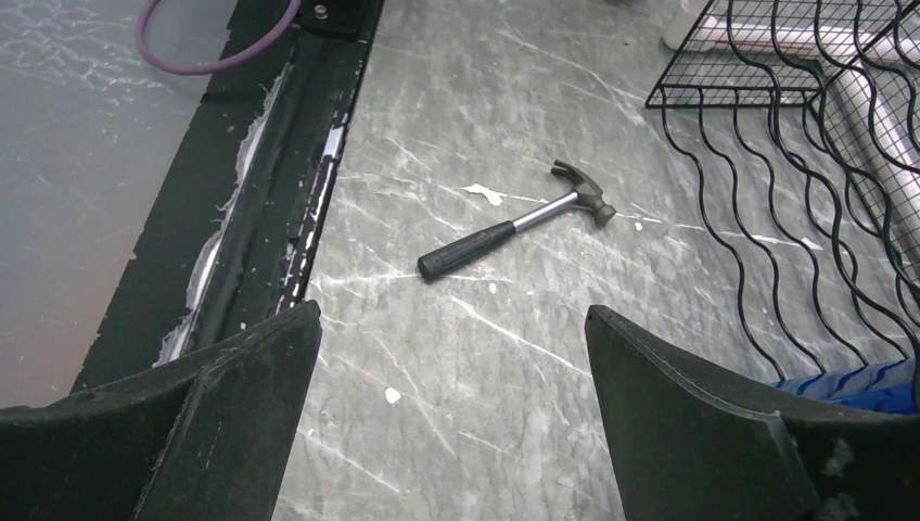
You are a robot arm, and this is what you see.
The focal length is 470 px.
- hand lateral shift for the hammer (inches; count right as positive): +0.2
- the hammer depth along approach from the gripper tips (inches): 6.0
